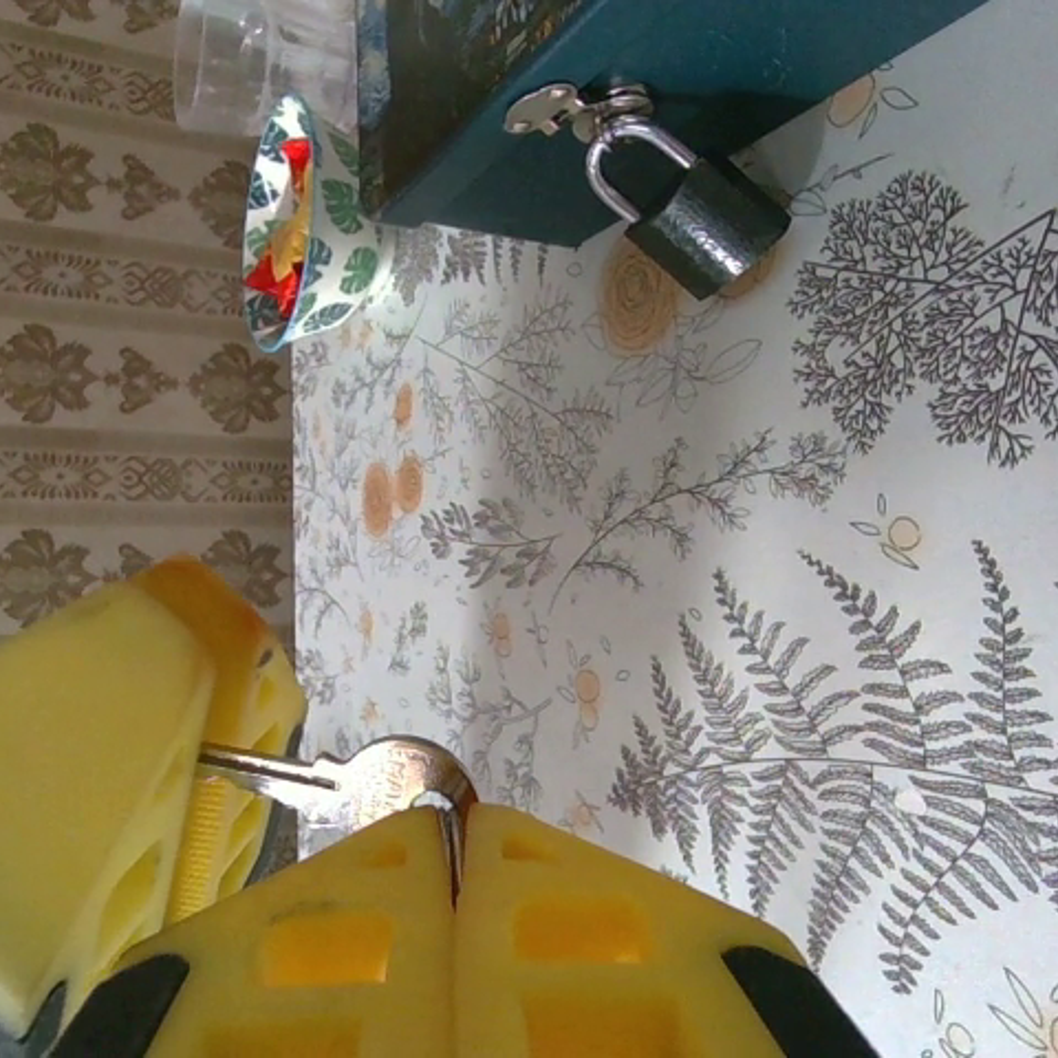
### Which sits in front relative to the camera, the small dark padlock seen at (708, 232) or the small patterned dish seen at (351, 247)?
The small dark padlock

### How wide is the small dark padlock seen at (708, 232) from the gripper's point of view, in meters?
0.027 m

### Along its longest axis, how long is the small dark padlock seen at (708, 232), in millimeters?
50 mm

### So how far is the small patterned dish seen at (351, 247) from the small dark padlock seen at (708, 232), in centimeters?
22.2 cm

